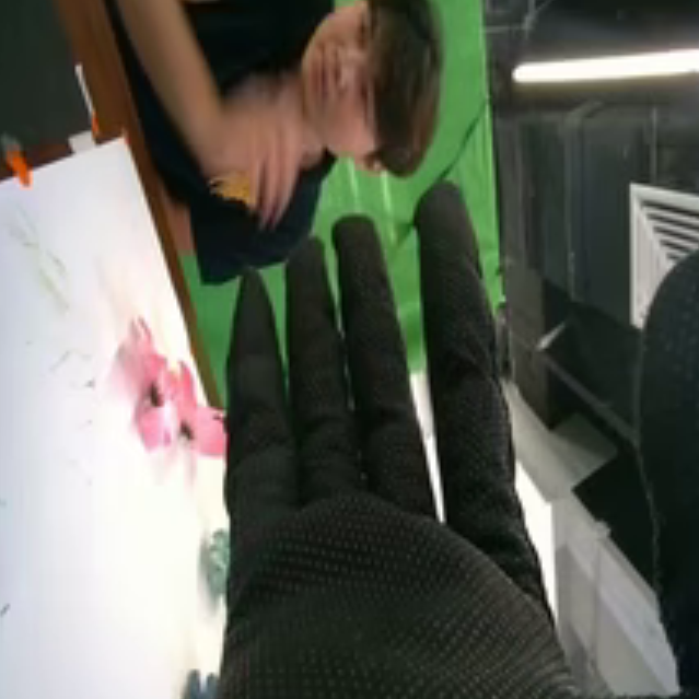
point (132, 477) camera depth - 0.3 m
straight-line distance the pink flowers @ (172, 405) to point (664, 119) - 2.3 m
point (562, 572) / point (661, 198) distance - 2.0 m
distance camera to the pink flowers @ (172, 405) - 0.3 m
point (562, 572) camera range - 3.1 m
